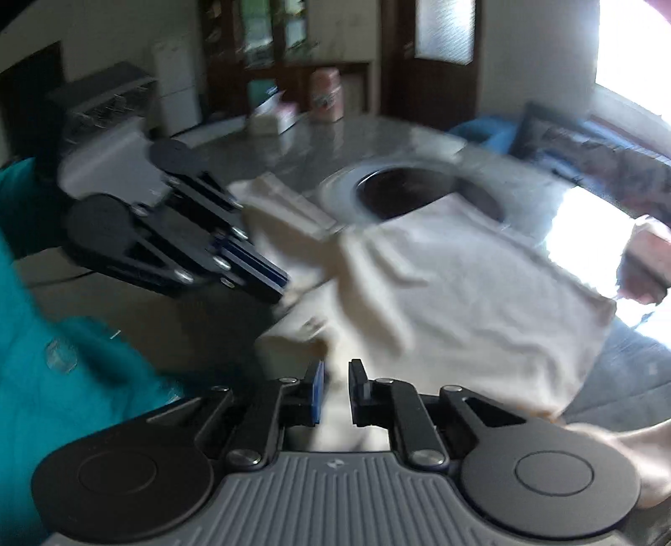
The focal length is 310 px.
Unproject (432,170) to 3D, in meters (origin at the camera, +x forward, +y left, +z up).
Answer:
(0.510, -0.173, 0.215)

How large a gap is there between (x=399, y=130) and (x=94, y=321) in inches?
29.07

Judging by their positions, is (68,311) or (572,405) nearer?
(572,405)

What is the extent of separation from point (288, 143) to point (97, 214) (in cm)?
56.4

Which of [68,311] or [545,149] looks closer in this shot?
[68,311]

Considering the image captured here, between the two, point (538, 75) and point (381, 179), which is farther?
point (538, 75)

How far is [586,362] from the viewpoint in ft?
0.713

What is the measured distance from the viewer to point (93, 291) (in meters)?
0.310

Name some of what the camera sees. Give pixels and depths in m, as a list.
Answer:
- grey table [293,147]: 0.602 m
- cream-white cloth [461,294]: 0.282 m

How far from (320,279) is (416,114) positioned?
2.483 meters

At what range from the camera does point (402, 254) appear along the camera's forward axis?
1.078 ft

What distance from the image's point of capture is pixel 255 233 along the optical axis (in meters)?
0.365

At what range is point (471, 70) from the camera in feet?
5.495

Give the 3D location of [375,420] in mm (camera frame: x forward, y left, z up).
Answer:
(96, -13, -42)

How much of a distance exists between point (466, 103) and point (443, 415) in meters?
2.442

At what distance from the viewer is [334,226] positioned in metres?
0.375

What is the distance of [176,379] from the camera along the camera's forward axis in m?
0.226

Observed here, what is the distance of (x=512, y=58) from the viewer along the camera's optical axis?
132.3 centimetres
